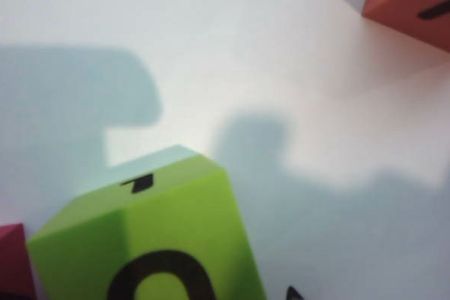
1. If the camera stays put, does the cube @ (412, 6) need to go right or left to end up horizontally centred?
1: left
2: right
1
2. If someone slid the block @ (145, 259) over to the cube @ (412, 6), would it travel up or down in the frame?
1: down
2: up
2
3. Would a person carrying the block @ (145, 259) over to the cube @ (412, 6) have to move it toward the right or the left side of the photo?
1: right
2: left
1
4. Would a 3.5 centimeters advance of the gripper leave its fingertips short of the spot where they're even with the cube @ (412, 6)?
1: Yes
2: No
1
